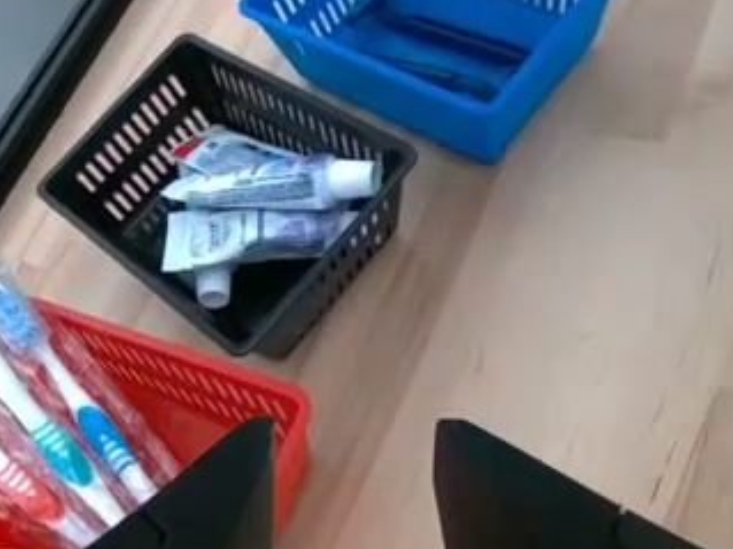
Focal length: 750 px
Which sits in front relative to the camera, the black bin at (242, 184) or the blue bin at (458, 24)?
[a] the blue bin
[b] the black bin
b
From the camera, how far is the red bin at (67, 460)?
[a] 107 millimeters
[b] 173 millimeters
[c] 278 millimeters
c
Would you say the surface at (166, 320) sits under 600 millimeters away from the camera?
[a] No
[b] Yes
b
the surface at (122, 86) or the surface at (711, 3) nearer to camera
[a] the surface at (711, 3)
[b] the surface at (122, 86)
a
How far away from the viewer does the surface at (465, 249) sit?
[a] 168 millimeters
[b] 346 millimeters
b
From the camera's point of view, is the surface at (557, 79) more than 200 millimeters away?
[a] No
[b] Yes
b
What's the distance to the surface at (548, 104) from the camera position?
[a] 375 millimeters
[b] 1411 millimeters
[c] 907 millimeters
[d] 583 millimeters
a
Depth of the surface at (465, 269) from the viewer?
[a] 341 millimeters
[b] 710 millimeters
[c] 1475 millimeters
a
